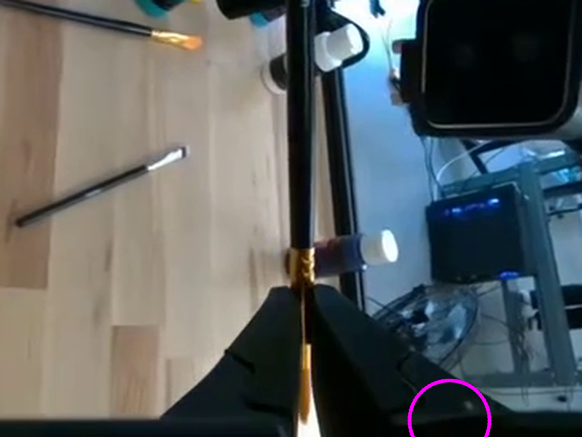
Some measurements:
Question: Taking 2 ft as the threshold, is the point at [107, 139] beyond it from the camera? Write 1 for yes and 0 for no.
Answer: 0

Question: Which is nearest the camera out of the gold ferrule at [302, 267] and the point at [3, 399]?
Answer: the gold ferrule at [302, 267]

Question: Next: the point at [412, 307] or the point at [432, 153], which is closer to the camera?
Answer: the point at [412, 307]

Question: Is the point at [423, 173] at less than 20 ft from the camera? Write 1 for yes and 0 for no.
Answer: 1

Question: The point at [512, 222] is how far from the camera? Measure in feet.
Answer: 9.3 ft

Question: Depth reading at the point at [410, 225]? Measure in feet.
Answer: 9.4 ft

